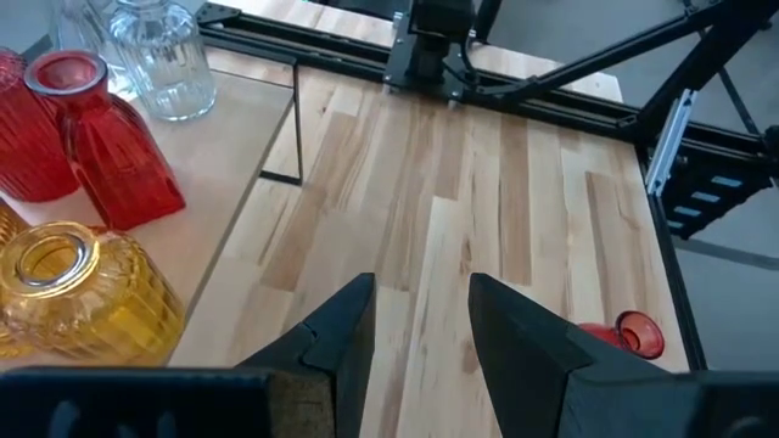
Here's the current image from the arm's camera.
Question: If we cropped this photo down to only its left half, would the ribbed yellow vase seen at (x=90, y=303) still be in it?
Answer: yes

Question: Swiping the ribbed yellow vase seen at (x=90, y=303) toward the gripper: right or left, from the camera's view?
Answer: right

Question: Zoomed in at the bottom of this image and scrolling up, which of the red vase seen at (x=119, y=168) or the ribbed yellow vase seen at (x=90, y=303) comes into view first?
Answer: the ribbed yellow vase

